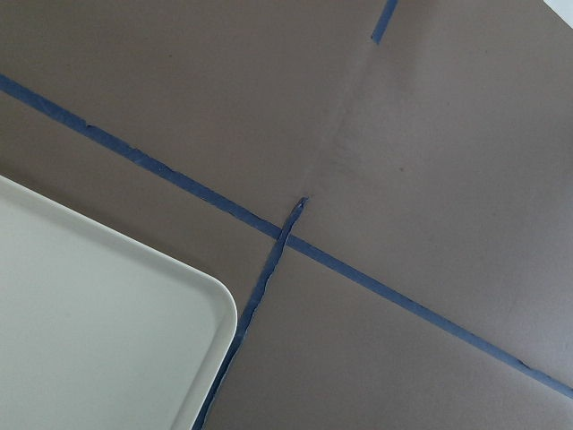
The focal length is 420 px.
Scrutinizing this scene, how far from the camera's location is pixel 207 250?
0.315m

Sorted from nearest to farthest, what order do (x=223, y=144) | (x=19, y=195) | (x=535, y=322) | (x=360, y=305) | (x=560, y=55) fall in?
(x=19, y=195) < (x=223, y=144) < (x=360, y=305) < (x=535, y=322) < (x=560, y=55)

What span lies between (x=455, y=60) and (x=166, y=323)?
0.374 meters

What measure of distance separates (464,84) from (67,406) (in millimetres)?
446

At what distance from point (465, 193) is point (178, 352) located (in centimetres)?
30.7

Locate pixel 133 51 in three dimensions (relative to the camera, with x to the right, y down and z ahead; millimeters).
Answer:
(-113, -122, 307)

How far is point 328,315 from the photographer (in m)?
0.349

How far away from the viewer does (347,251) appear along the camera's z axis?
1.184 ft

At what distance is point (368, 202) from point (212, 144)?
0.480 ft

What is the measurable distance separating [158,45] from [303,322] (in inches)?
9.59

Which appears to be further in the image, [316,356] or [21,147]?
[316,356]

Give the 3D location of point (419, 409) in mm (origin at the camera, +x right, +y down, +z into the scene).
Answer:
(119, 174, 375)

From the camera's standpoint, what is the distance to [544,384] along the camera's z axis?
0.437 m

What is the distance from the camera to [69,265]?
0.910ft

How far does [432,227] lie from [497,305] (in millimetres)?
110

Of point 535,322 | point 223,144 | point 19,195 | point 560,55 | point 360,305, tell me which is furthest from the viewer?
point 560,55

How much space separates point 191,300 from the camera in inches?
12.01

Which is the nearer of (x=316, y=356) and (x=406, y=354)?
(x=316, y=356)

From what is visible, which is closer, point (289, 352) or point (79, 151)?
point (79, 151)

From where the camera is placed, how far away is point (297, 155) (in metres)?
0.350

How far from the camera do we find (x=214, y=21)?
0.332m

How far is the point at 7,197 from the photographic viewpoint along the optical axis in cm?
26.7

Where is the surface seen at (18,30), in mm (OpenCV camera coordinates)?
(-182, -127, 279)
